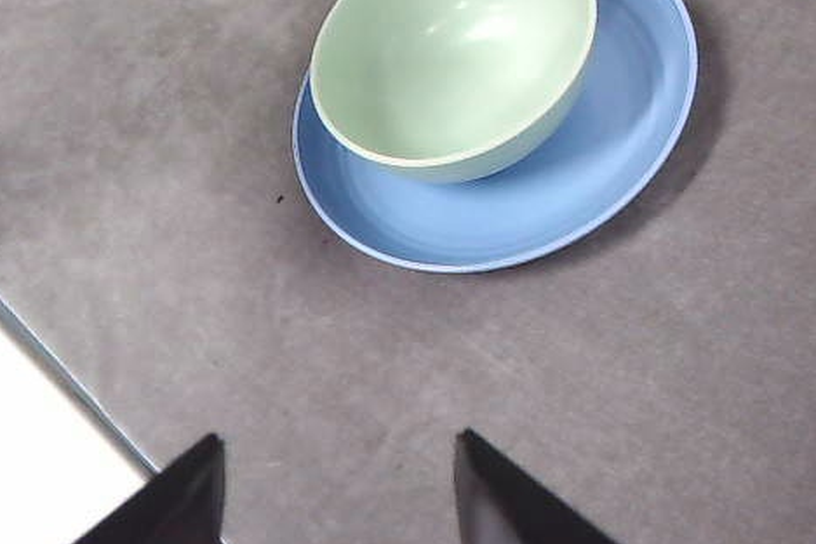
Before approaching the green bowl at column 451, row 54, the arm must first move 6.1 centimeters to the right and 2.8 centimeters up.
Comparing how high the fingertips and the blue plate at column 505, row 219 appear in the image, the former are lower.
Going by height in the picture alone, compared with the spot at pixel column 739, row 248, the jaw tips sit lower.
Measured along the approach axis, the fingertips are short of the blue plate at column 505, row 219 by 25.8 centimeters.
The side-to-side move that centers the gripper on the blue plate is 8.2 centimeters to the right.
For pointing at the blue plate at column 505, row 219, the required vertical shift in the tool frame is down.
